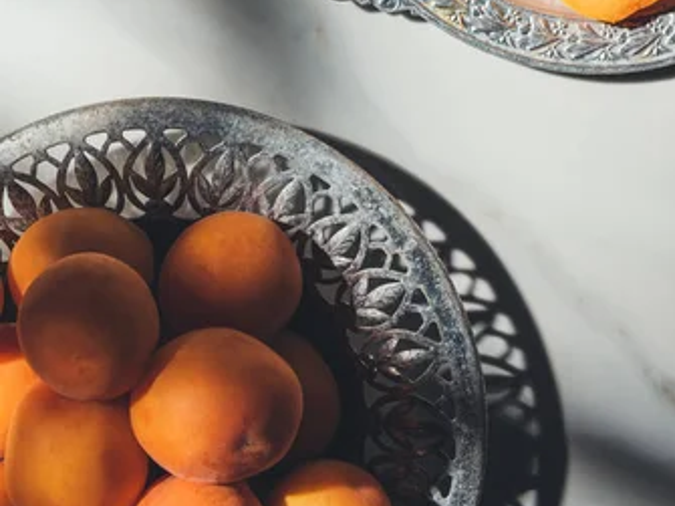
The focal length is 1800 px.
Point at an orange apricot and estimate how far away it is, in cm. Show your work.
Location: (216, 406)
Opposite edges: (131, 412), (301, 400)
Size in the image = √((301 - 131)² + (412 - 400)²) = 170 px
Physical size ≈ 4.9 cm
Depth = focal length · physical size / size in the image = 1800 · 4.9 / 170 = 51.9 cm
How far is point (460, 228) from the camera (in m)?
0.65
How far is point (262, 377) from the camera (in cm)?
52.6
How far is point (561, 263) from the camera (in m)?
0.65
